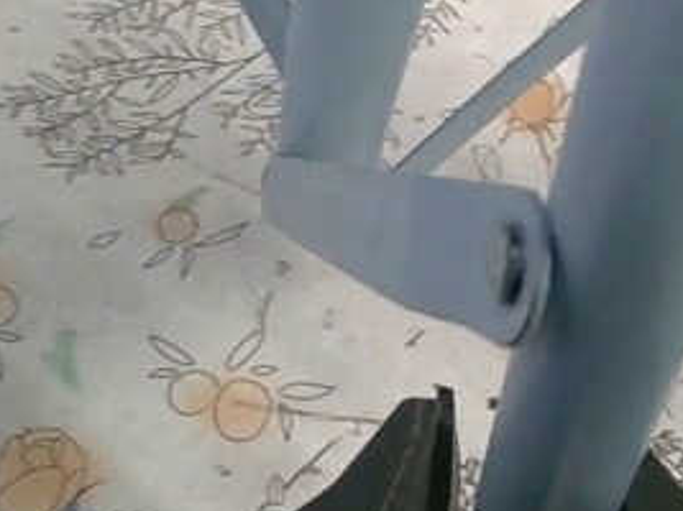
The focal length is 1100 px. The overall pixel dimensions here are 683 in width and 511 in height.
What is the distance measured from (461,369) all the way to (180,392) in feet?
0.189

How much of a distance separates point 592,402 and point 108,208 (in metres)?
0.163

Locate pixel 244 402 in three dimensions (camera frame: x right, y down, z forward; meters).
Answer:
(-0.018, 0.029, 0.224)

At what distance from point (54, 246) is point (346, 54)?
95 mm

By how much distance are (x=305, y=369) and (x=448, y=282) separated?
0.424 ft

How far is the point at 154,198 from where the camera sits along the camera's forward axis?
0.240m

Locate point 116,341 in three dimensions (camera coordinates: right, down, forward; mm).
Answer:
(-43, 17, 226)

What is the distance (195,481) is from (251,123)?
80 millimetres

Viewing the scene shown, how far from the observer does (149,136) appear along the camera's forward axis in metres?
0.245

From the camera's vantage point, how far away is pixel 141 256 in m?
0.234

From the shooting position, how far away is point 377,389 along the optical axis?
0.751 feet

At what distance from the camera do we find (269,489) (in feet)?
0.713

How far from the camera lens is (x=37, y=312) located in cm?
22.6

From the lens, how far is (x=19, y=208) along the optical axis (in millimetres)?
234

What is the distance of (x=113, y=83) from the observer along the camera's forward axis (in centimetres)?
25.0

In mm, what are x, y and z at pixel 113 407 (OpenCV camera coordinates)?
(-42, 29, 220)

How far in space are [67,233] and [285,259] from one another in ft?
0.142

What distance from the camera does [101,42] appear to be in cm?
25.3

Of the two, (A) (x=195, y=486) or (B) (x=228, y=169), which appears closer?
(A) (x=195, y=486)
